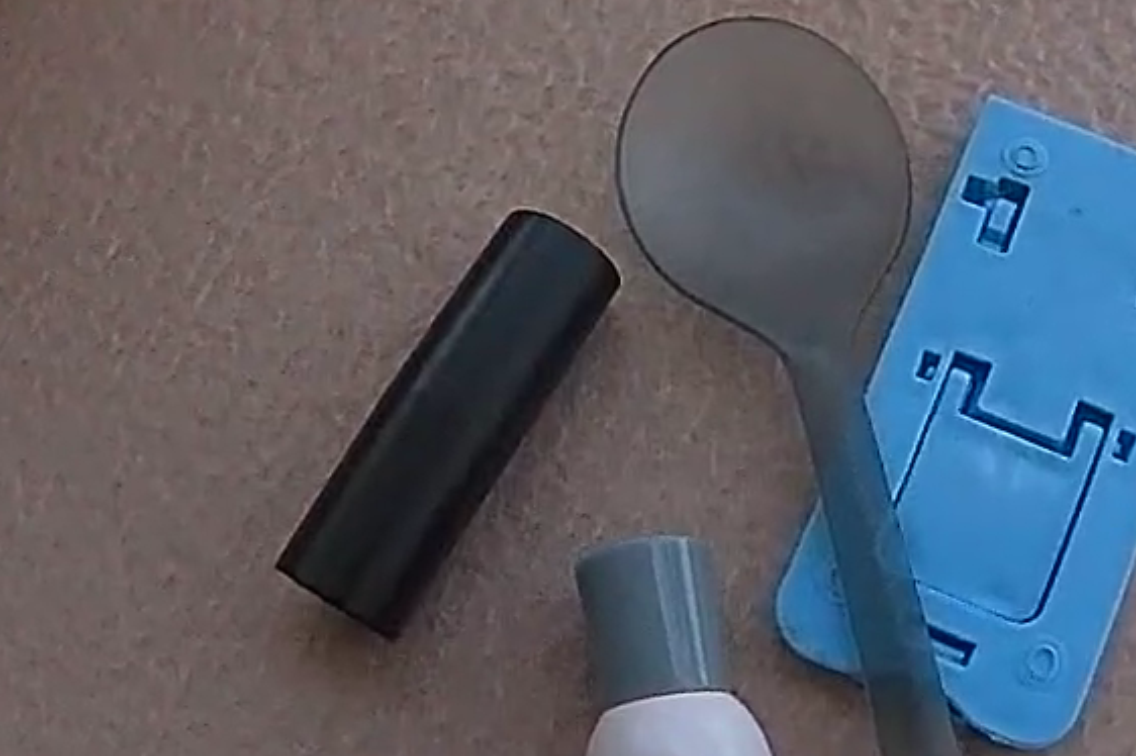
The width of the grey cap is 1.3 cm.
